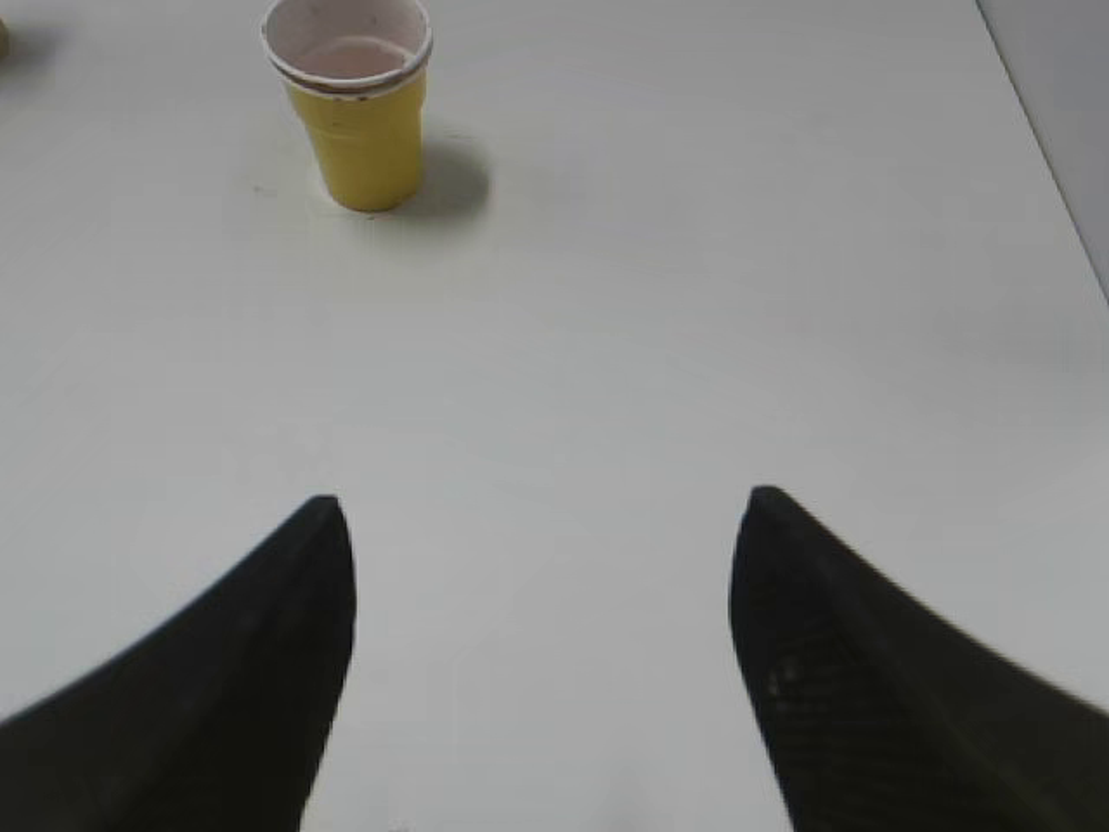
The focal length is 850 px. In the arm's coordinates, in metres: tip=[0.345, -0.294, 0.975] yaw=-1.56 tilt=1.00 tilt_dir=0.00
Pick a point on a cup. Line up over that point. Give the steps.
Cup: pixel (350, 99)
Going straight down, the gripper lands at: (532, 776)
Offset right in the image ≈ -0.072 m
Offset up in the image ≈ 0.240 m
Image right, in the arm's axes = (cos(yaw), sin(yaw)) = (cos(-1.56), sin(-1.56)) = (0.011, -1.000)
Image up, in the arm's axes = (-sin(yaw), cos(yaw)) = (1.000, 0.011)
Move = offset right * image right + offset up * image up = -0.072 * (0.011, -1.000) + 0.240 * (1.000, 0.011) = (0.239, 0.075) m
Goal = tip + move = (0.345, -0.294) + (0.239, 0.075) = (0.584, -0.219) m
Length of the move = sqrt(0.239^2 + 0.075^2) = 0.250 m
Lined up before the move (within 0.02 m)? 0.250 >= 0.02, so no
